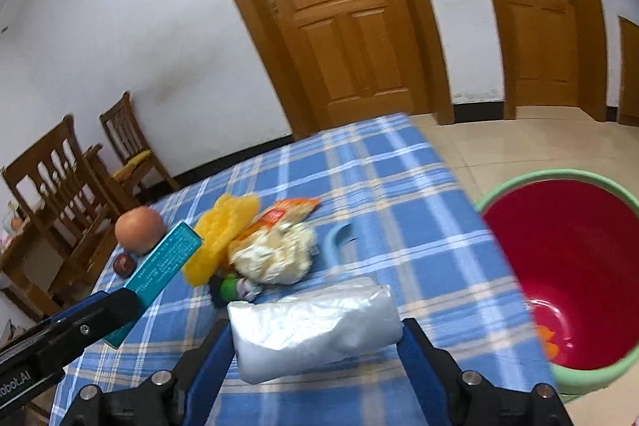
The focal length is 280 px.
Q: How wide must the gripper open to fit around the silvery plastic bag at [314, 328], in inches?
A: The silvery plastic bag at [314, 328]: about 1.3 inches.
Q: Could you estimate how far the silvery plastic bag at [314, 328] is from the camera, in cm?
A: It's roughly 10.3 centimeters from the lens.
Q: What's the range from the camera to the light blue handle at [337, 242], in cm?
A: The camera is 23.4 centimeters from the light blue handle at [337, 242].
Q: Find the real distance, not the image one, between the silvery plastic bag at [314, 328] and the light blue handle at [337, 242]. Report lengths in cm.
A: Around 13.8 centimeters.
